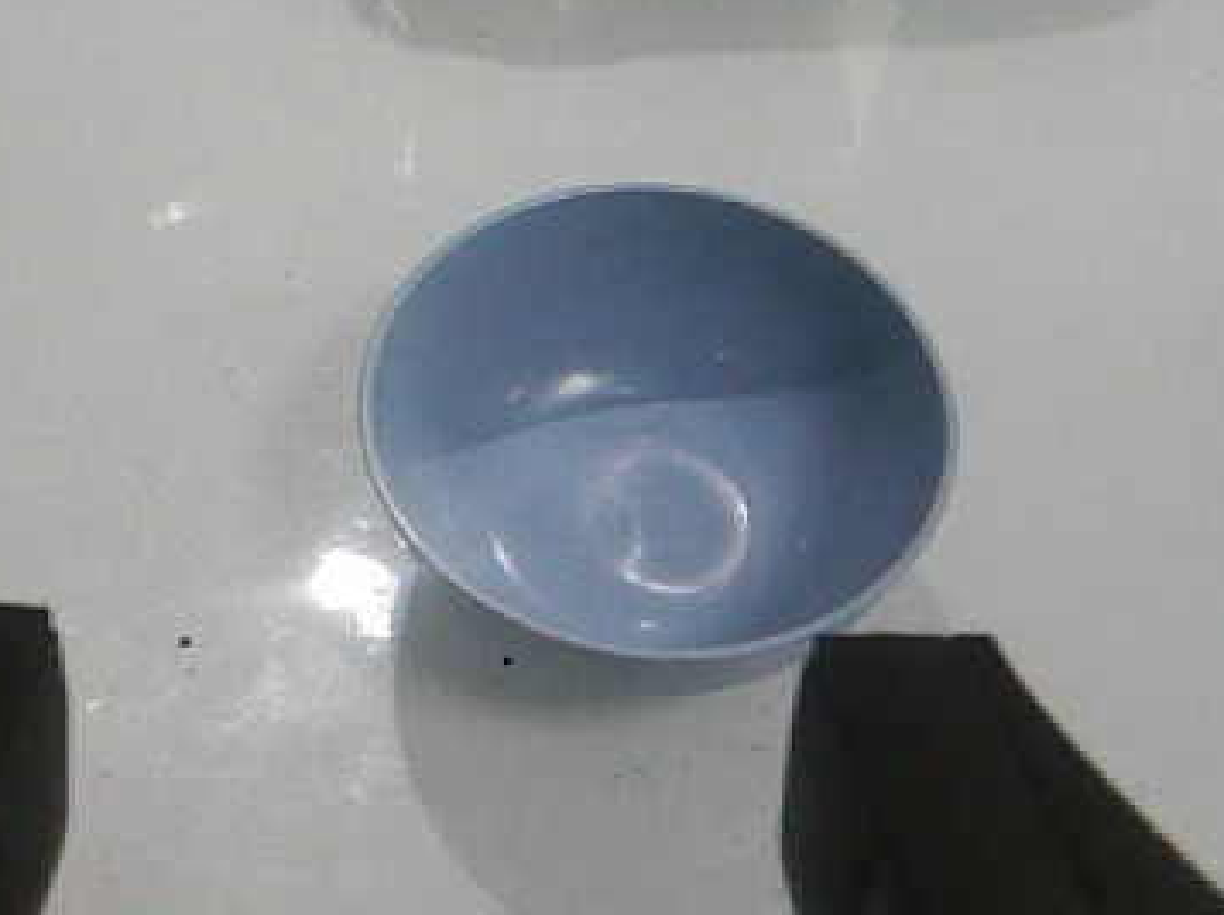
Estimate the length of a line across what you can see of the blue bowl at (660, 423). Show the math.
Real span ~ 13.3 cm
Opposite edges: (380, 331), (932, 515)
Span in pixels = sqrt((932 - 380)**2 + (515 - 331)**2) = 582 px
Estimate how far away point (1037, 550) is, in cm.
41.8
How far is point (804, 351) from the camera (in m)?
0.42
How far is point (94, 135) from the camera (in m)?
0.52
